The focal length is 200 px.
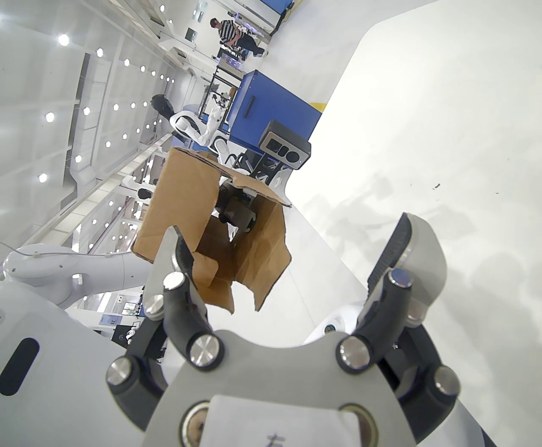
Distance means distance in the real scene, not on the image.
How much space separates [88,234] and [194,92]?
4768 mm

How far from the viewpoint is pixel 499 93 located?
276mm

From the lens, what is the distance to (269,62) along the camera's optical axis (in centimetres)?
468.3

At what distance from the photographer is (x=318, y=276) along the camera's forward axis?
1447 mm

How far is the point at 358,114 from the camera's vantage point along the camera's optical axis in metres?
0.531

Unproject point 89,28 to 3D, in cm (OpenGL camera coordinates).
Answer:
(-366.0, 367.3, -345.8)

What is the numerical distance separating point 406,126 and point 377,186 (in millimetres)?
130

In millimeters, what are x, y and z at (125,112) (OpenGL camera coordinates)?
(-4195, 2879, -5356)

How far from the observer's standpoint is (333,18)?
8.178 feet

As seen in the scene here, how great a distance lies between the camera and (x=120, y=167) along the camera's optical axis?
563.0 centimetres

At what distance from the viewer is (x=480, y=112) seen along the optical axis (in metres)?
0.293

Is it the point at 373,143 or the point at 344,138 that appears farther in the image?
the point at 344,138

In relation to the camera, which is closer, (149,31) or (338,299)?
(338,299)

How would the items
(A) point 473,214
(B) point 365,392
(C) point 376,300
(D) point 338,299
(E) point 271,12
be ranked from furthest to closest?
(E) point 271,12, (D) point 338,299, (A) point 473,214, (C) point 376,300, (B) point 365,392

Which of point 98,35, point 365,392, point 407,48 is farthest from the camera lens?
point 98,35

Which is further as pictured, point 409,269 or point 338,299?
point 338,299

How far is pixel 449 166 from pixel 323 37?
3.219 meters

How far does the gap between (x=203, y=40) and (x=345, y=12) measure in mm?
4782

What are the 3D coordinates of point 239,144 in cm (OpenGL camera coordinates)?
(-25.1, 49.8, -140.9)

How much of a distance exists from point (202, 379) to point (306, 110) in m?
1.485

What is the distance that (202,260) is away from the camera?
16.8 centimetres

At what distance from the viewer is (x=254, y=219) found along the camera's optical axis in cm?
19.0

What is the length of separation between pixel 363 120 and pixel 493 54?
9.89 inches
